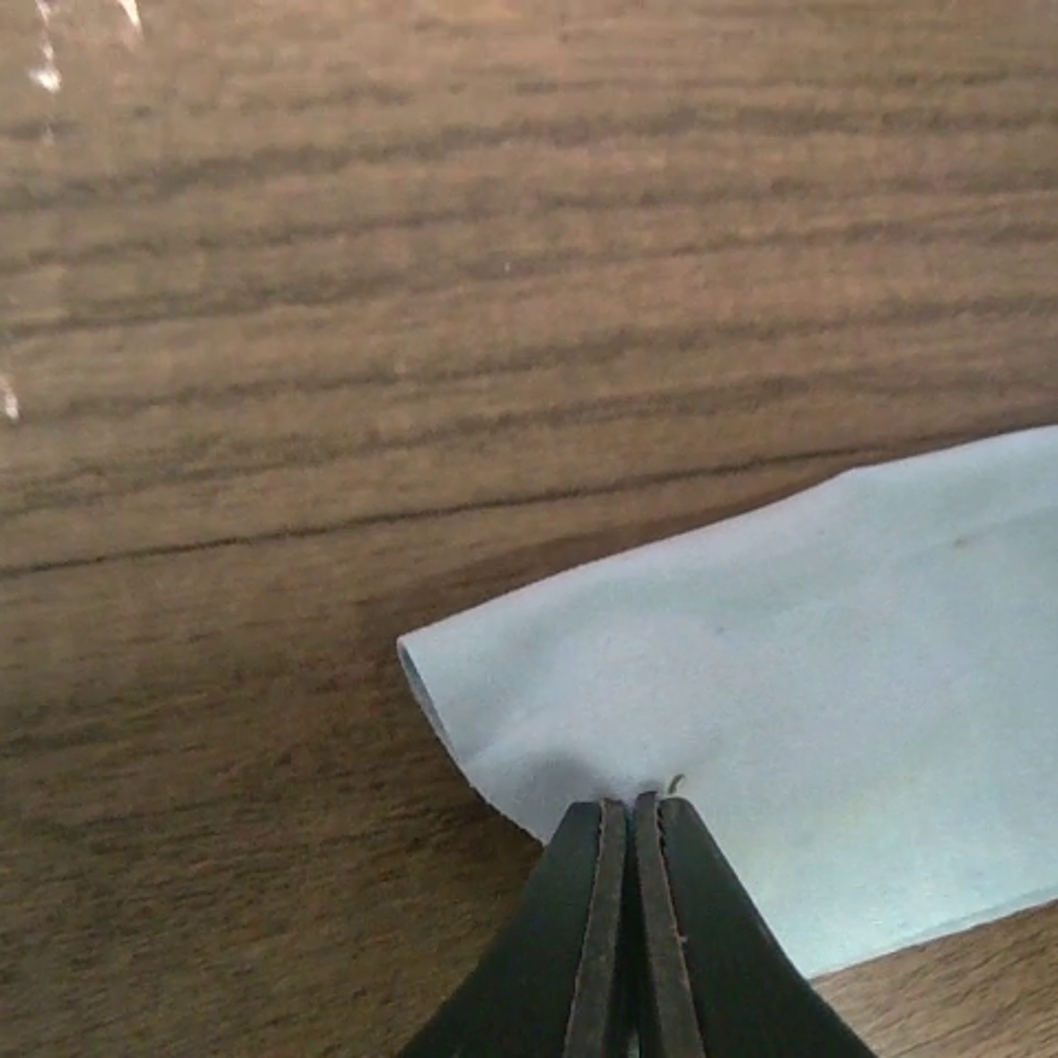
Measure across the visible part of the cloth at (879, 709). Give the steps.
Physical size ≈ 6.6 cm
Edge pixels: (815, 488), (945, 932)
Size in the image = √((945 - 815)² + (932 - 488)²) = 463 px
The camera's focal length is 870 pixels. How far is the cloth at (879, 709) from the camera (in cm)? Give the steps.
Distance from the camera = focal length × physical size / size in the image = 870 × 6.6 / 463 = 12.4 cm
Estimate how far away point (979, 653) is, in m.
0.12
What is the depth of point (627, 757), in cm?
10.7
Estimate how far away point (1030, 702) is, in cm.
12.5
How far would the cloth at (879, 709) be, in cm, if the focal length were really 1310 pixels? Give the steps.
Distance from the camera = focal length × physical size / size in the image = 1310 × 6.6 / 463 = 18.7 cm
